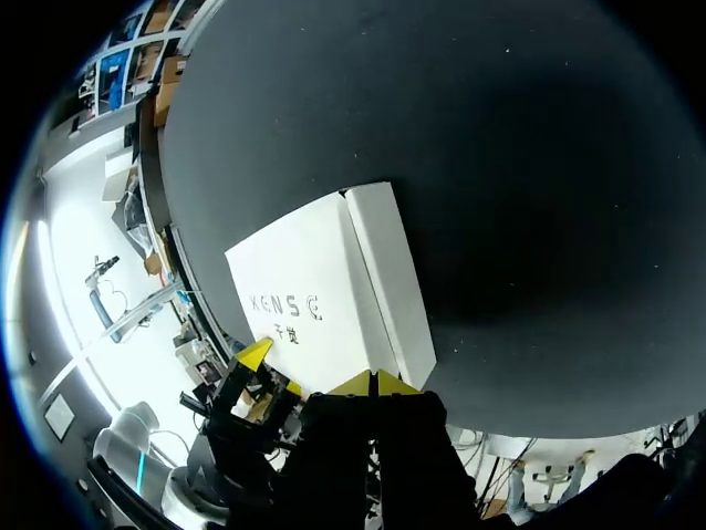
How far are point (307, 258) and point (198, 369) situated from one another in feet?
10.536

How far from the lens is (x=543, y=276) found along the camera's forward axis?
0.096 m

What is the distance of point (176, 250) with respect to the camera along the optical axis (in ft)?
3.448

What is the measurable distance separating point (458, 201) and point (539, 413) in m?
0.186

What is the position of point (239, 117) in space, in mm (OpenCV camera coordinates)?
(-130, -167, 202)

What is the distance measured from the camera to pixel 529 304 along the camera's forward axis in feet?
0.348

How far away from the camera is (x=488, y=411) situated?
5.93 inches

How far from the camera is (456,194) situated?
113 millimetres

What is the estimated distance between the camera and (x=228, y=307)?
463 mm

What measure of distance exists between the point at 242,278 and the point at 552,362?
25.7cm

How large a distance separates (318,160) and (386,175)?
59mm

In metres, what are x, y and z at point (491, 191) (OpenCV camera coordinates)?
(0.071, -0.039, 0.101)

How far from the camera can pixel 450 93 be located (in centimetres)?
9.1

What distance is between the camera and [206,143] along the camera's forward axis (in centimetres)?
27.2

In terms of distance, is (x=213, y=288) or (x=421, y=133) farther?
(x=213, y=288)

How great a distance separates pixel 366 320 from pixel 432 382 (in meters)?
0.119

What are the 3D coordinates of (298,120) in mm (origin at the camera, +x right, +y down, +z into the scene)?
(-46, -117, 157)

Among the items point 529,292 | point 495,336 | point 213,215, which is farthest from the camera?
point 213,215

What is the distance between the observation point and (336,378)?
0.134m

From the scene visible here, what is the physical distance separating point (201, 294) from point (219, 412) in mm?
1260

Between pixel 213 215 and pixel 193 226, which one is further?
pixel 193 226

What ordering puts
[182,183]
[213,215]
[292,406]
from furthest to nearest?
[182,183], [213,215], [292,406]

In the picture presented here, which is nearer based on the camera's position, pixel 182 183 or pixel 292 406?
pixel 292 406
